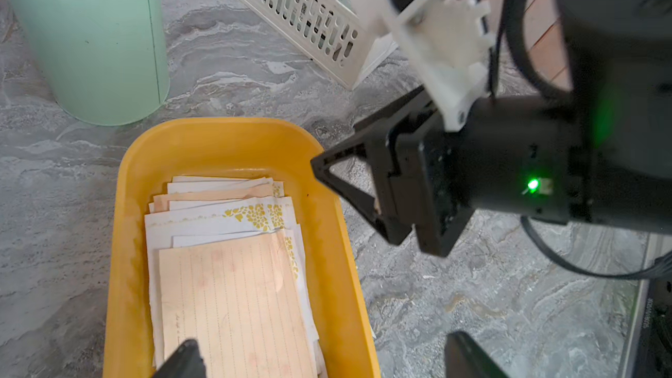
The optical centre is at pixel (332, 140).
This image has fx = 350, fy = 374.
### Output the position of the mint green cup minus the position of the fingertips, along camera axes x right, y down, z forward, in m.
-0.160, -0.142, 0.136

